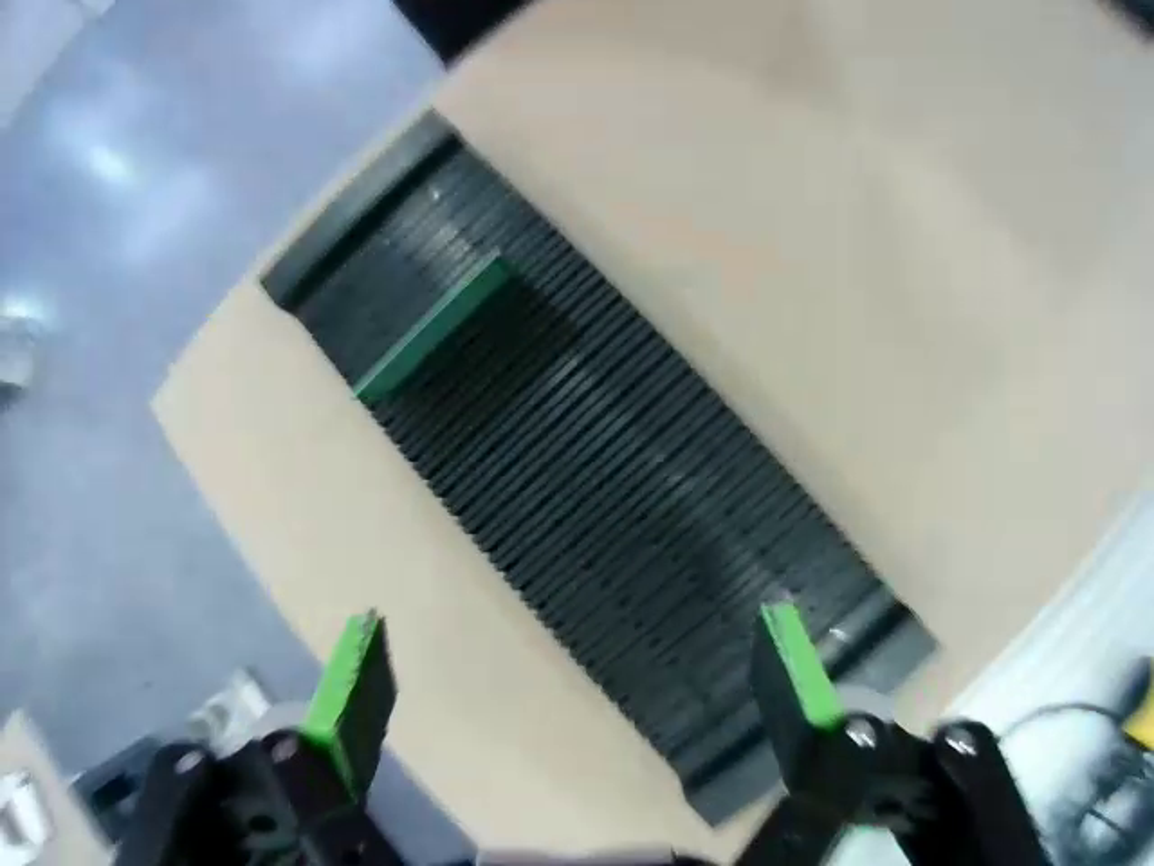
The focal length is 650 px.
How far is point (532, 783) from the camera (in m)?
0.40
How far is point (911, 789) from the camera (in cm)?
8.8
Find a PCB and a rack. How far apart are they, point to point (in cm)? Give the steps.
PCB: at (433, 323), depth: about 37.4 cm
Rack: at (613, 524), depth: about 39.5 cm
Offset in the image plane: about 16.0 cm
Depth offset = 39.5 - 37.4 = 2.1 cm
Straight-line distance = sqrt(offset in the image plane^2 + depth offset^2) = sqrt(16.0^2 + 2.1^2) = 16.1 cm
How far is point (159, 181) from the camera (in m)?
1.48
